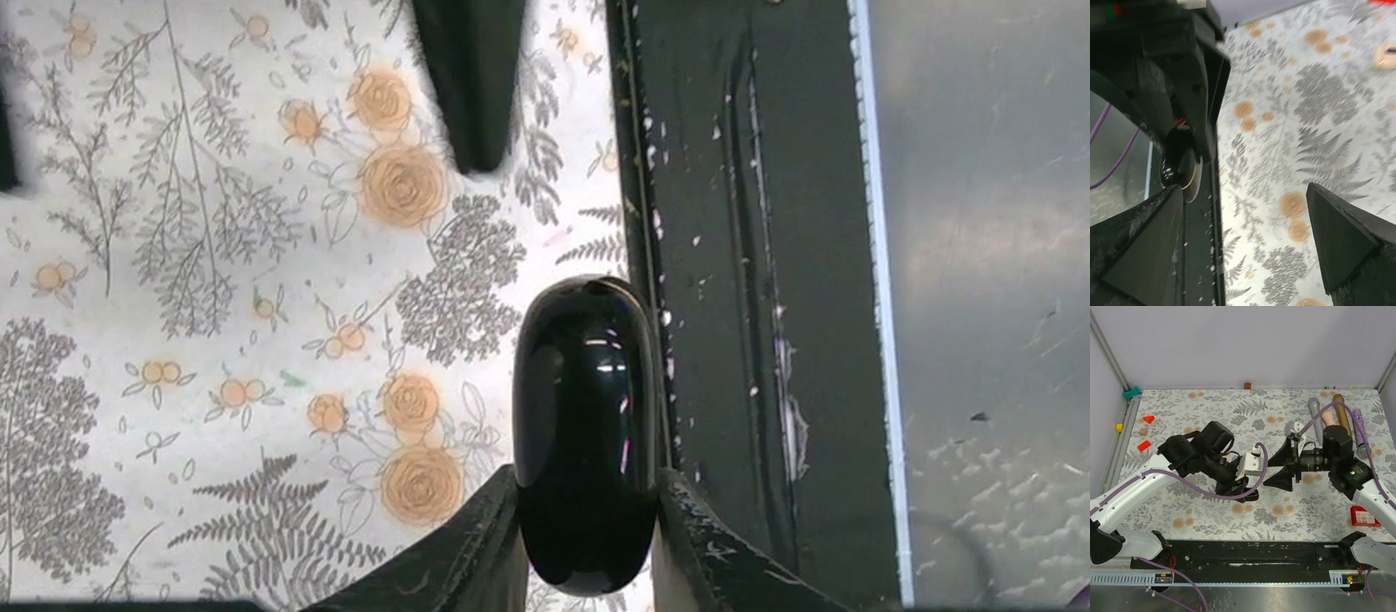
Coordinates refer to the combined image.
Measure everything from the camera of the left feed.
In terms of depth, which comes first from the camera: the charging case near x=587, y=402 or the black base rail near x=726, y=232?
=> the charging case
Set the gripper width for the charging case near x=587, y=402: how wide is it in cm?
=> roughly 2.2 cm
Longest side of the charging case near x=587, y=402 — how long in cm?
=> roughly 5.3 cm
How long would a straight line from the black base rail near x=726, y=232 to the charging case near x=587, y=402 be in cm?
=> roughly 29.3 cm
